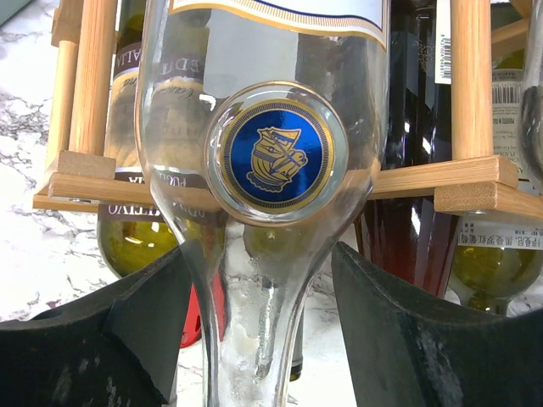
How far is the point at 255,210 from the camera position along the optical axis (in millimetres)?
90

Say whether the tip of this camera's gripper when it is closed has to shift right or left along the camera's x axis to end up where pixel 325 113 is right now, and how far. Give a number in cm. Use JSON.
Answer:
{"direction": "right", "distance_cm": 1.9}

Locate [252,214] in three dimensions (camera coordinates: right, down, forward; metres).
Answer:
(-0.006, 0.002, 0.091)

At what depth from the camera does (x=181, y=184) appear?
0.309 feet

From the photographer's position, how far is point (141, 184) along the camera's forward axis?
13.8 centimetres

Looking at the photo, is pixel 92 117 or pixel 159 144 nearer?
pixel 159 144

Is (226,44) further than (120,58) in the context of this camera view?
No

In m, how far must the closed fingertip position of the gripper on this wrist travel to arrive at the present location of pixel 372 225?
0.078

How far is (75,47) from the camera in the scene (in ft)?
0.720

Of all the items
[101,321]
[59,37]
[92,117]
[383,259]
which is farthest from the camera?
[59,37]

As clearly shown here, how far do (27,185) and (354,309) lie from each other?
43.4 centimetres

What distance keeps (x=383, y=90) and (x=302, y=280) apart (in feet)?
0.221

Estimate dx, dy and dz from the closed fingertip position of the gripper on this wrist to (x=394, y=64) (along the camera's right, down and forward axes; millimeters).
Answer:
(71, -96, 30)

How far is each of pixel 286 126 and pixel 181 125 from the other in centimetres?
2.9

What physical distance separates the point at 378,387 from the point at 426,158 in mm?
124

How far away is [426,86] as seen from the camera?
0.556ft

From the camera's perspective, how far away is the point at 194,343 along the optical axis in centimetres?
35.1

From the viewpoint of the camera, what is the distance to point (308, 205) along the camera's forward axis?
91mm

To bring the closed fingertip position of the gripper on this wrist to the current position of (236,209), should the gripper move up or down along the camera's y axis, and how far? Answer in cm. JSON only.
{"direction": "up", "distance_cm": 1.9}

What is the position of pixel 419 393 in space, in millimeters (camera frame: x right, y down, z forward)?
(28, 37, 64)

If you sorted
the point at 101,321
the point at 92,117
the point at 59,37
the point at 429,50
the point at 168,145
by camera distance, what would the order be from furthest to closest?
the point at 59,37 → the point at 429,50 → the point at 92,117 → the point at 168,145 → the point at 101,321

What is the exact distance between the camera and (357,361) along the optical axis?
104 mm

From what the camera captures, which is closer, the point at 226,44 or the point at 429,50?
the point at 226,44

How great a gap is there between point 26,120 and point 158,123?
1.372 ft

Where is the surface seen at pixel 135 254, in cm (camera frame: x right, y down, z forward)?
(-7.7, 2.7, 18.4)

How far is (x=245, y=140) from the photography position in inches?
3.34

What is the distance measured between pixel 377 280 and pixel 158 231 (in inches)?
4.95
